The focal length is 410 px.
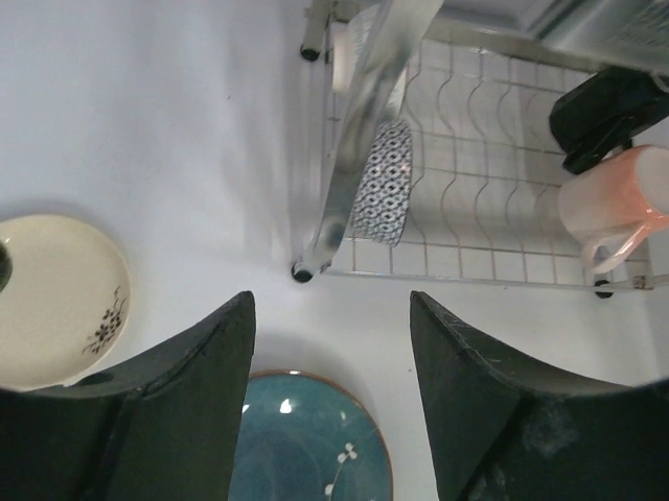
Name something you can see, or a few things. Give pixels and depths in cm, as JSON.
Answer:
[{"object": "blue-grey plate", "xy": [303, 449], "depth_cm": 38.2}, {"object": "table", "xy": [157, 125], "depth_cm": 42.3}]

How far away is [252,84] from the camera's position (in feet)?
1.499

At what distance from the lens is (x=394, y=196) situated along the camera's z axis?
13.15 inches

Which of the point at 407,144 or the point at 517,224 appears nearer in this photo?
the point at 407,144

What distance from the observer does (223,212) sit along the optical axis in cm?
42.1

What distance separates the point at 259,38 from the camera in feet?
1.542

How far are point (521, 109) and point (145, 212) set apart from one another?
0.474 m

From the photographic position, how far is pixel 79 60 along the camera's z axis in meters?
0.419

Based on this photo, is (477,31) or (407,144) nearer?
(407,144)

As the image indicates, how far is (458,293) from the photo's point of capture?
0.464m

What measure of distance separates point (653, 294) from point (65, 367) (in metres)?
0.677

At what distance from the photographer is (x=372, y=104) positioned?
7.80 inches

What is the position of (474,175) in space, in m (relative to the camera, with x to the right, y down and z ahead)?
(0.168, -0.093, 0.499)

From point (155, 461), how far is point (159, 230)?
37.0cm

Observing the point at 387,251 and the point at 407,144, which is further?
the point at 387,251

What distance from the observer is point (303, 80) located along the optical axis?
18.57 inches

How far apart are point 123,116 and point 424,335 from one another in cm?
41.7

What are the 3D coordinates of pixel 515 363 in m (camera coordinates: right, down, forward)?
(0.036, 0.023, 0.082)
